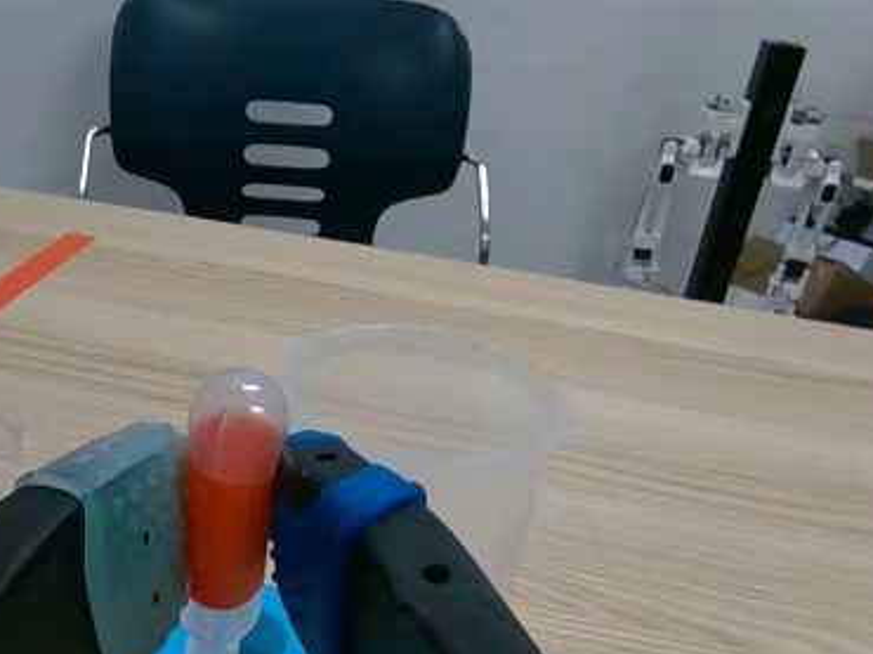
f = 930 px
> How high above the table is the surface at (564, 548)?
0 millimeters
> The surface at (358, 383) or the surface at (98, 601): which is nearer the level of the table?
The surface at (358, 383)
